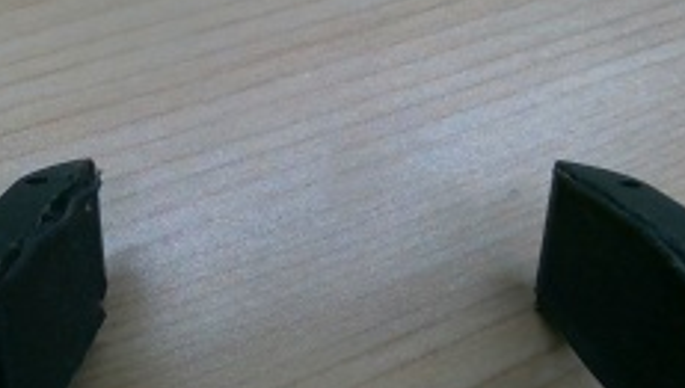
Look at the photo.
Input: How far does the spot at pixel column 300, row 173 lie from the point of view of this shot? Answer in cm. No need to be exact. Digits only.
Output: 12
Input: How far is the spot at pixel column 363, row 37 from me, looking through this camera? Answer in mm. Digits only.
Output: 131
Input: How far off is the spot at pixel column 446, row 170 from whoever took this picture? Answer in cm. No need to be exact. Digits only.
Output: 12
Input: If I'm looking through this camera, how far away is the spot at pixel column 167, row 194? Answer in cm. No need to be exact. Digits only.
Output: 11
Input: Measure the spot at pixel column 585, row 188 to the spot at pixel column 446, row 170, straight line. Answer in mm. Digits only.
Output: 35
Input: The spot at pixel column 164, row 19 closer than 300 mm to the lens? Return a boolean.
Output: true
